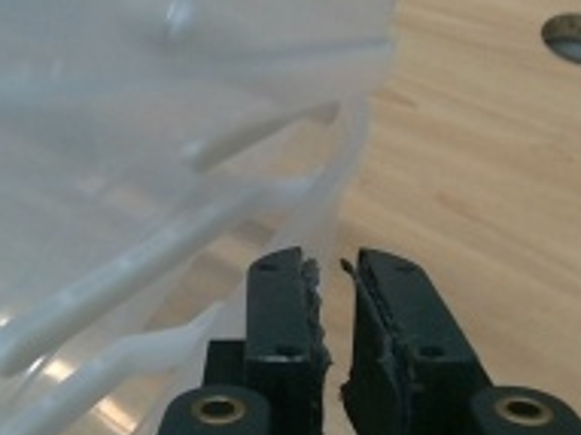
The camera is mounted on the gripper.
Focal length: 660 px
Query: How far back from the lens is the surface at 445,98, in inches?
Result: 14.4 inches
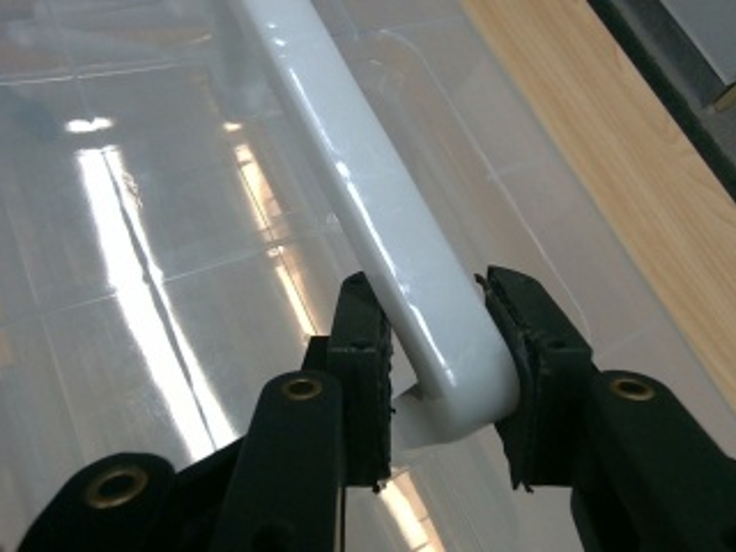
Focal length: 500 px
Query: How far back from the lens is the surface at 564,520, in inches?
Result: 11.5 inches
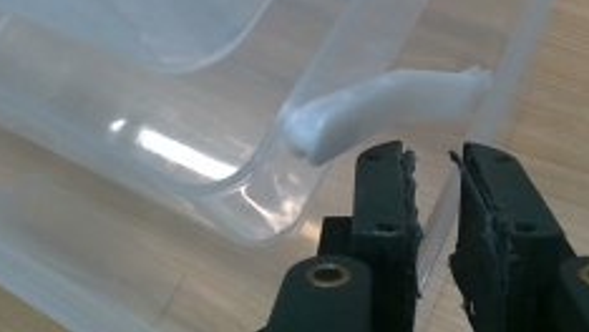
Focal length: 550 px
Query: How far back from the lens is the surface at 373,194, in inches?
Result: 3.4 inches
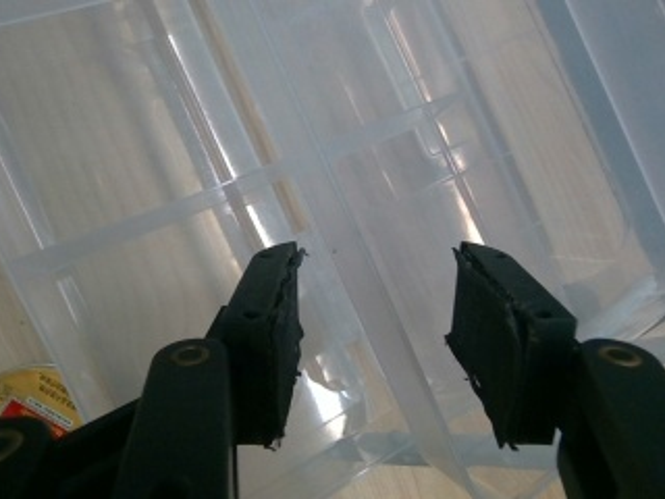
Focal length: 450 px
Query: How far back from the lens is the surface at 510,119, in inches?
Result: 13.4 inches
